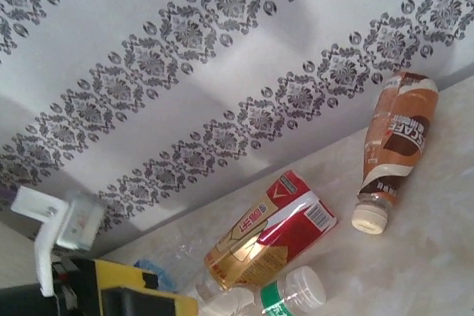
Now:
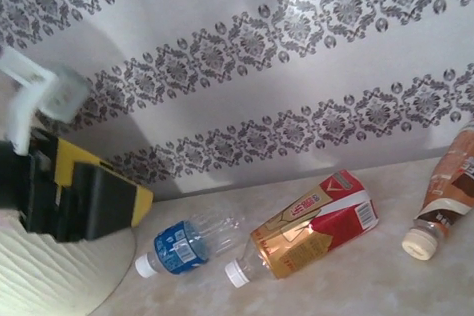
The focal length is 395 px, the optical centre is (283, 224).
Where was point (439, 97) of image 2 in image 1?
[354, 63]
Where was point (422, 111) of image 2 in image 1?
[342, 82]
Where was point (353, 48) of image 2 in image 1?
[251, 40]
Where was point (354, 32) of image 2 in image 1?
[246, 23]
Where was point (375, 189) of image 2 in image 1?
[321, 176]
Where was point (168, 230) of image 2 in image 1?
hidden
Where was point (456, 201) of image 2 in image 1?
[393, 164]
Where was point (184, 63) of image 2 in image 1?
[93, 103]
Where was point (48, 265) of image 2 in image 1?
out of view
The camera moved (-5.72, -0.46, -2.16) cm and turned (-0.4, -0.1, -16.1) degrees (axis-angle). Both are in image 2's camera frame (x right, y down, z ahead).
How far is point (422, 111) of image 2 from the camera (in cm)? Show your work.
Same point in image 1: (342, 82)
Lens distortion: small
Without the rotation = (342, 82) rotated by (0.4, 0.1, 16.1) degrees = (380, 101)
Disparity in x = 380 − 422 = -42 px
Pixels from centre = 380 − 283 = 97 px
Depth = (focal length × move right − pixels from centre × move ahead) / disparity = (395 × (-5.72) − 97 × (-2.16)) / (-42) = (-2259.4 − (-209.52)) / (-42) = -2049.88 / (-42) = 48.8 cm
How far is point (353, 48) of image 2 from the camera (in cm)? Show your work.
Same point in image 1: (251, 40)
Lens distortion: small
Without the rotation = (251, 40) rotated by (0.4, 0.1, 16.1) degrees = (304, 35)
Disparity in x = 304 − 353 = -49 px
Pixels from centre = 304 − 283 = 21 px
Depth = (focal length × move right − pixels from centre × move ahead) / disparity = (395 × (-5.72) − 21 × (-2.16)) / (-49) = (-2259.4 − (-45.36)) / (-49) = -2214.04 / (-49) = 45.2 cm
